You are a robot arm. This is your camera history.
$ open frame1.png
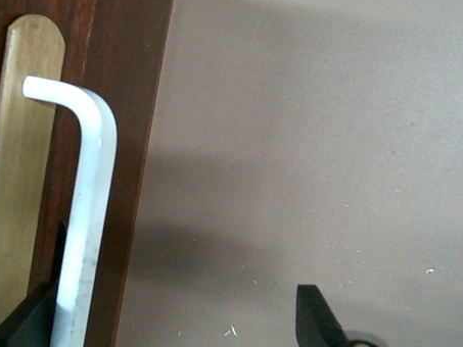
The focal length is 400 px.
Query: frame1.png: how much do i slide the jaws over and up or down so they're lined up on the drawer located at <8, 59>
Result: 5.6cm to the left and 9.7cm up in the end effector's frame.
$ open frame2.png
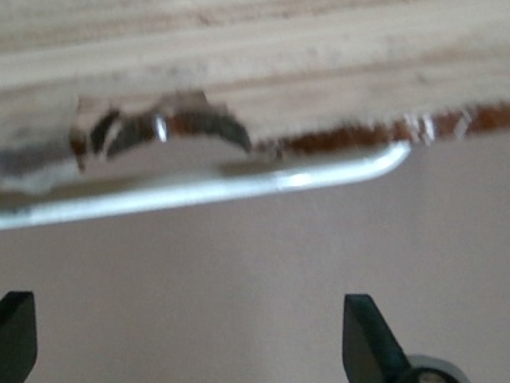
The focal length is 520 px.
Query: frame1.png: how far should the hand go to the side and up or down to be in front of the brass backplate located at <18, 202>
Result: 5.9cm to the left and 4.6cm up.
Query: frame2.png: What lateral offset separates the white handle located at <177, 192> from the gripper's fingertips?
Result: Should be 1.2cm to the left.
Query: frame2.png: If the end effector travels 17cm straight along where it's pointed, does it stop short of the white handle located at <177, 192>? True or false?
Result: False.
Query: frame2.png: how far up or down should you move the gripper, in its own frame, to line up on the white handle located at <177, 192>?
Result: Jog 2.1cm up.
